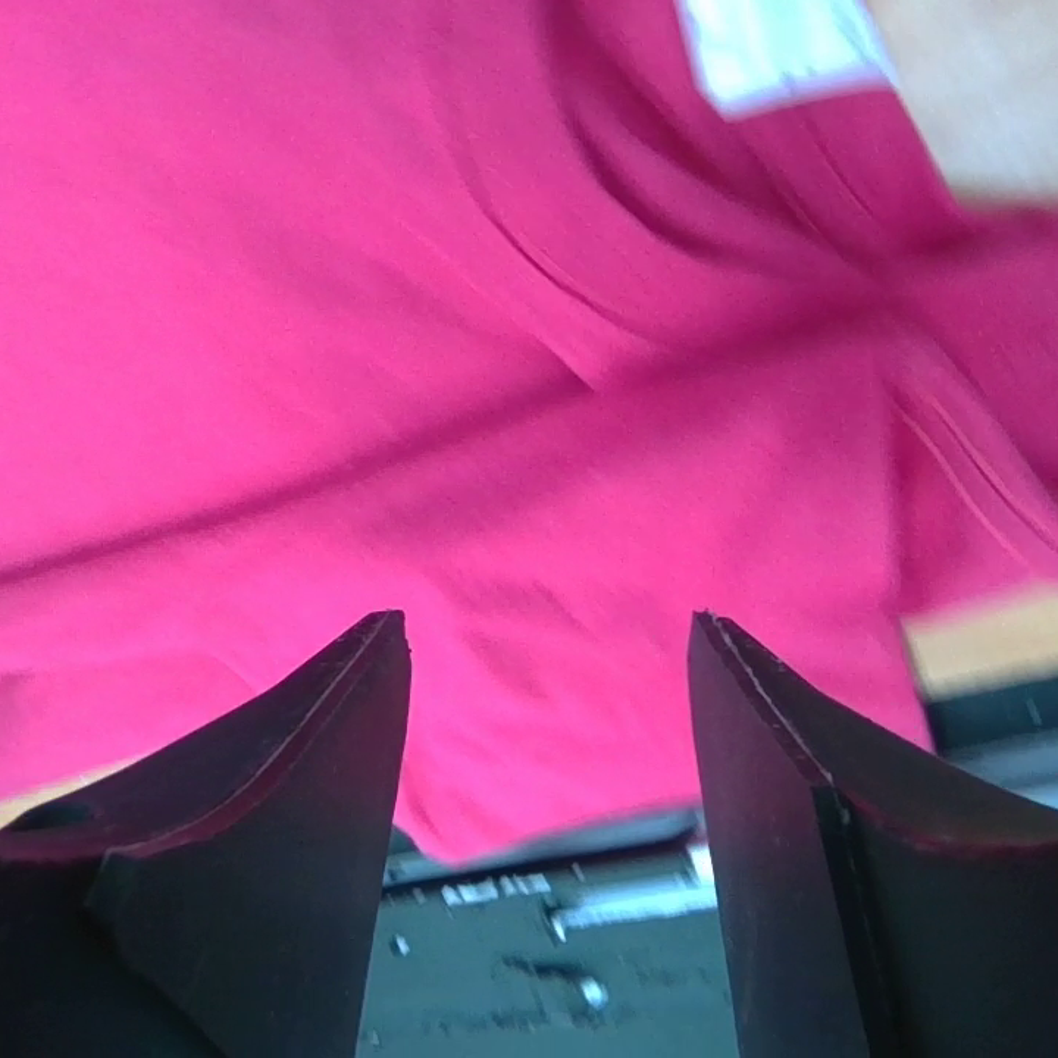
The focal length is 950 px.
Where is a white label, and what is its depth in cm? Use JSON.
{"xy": [786, 53], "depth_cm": 17.3}
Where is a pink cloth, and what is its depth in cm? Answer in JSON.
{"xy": [199, 325], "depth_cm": 23.6}
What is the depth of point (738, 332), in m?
0.20
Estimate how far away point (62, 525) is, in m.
0.28
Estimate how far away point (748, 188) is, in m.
0.19
